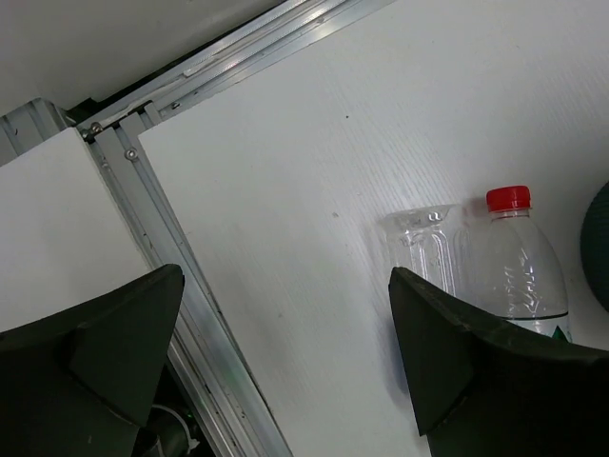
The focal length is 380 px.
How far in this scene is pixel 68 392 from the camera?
0.078m

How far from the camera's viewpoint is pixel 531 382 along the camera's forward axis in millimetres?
58

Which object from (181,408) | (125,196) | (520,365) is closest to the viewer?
(520,365)

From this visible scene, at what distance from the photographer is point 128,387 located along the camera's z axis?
0.345ft

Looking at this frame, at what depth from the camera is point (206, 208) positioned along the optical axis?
34.7 centimetres

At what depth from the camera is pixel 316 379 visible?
13.18 inches

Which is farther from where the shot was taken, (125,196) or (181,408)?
(125,196)

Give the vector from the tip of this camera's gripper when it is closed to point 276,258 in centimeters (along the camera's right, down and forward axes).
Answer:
(-1.4, 0.7, 19.3)

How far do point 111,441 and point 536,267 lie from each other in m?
0.296

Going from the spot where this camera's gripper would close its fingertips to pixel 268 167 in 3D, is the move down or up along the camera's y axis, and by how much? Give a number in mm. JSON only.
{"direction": "up", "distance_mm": 77}

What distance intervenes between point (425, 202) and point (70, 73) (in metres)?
0.357

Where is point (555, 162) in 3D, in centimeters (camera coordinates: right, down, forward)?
(23.2, -6.3, 33.2)

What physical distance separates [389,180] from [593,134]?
7.32 inches

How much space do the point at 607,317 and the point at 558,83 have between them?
21.3 cm

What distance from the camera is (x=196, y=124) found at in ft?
1.153

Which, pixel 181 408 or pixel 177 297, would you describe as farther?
pixel 181 408

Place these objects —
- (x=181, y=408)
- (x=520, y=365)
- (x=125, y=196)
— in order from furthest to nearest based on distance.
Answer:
(x=125, y=196)
(x=181, y=408)
(x=520, y=365)

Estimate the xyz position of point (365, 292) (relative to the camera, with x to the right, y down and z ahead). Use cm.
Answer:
(6.2, 5.4, 33.6)

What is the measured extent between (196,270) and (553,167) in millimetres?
338

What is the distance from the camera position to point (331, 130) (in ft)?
1.132

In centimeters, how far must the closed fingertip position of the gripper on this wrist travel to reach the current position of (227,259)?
20.2

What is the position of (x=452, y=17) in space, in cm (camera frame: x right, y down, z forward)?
(14.4, -19.9, 34.3)

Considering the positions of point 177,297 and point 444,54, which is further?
point 444,54

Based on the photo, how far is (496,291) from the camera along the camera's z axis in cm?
29.3

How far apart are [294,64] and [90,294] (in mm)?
286

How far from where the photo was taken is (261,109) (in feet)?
1.146

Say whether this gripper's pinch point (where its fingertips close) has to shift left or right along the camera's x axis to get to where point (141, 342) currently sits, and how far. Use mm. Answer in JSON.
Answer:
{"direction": "left", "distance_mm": 42}
